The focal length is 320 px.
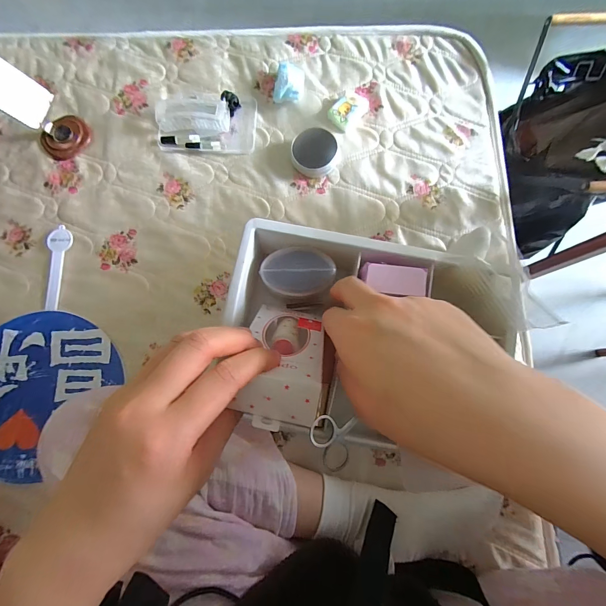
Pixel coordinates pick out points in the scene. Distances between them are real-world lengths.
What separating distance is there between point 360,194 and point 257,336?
0.40 m

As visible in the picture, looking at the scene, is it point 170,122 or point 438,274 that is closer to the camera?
point 438,274

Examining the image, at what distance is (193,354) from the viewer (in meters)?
0.17

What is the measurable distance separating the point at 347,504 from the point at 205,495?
0.19 metres

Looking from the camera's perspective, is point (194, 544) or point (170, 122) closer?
point (194, 544)

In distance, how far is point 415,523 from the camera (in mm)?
427

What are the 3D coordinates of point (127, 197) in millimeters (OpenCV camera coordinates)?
(-314, -188, 564)

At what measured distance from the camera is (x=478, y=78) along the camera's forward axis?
596 mm

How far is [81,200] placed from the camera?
0.57m

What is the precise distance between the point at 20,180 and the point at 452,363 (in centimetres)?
77.5

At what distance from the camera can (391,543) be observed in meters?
0.39

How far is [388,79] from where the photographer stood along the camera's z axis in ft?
1.98

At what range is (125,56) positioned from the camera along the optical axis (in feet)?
2.03

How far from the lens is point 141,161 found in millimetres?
577

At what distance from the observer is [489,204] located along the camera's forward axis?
55.2 centimetres

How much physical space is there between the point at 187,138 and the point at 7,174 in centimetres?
34.2

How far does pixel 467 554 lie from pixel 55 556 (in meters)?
0.52

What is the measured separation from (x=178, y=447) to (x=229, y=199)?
48.6 centimetres

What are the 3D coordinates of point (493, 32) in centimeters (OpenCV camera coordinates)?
(83.9, -119.2, 139.0)

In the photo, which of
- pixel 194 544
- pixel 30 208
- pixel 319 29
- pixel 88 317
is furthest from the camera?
pixel 319 29

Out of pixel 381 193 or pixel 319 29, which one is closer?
pixel 381 193

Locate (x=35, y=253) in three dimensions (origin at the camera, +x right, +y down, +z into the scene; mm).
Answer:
(-470, -87, 554)

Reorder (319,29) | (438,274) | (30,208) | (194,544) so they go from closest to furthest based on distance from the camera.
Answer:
(438,274) < (194,544) < (30,208) < (319,29)
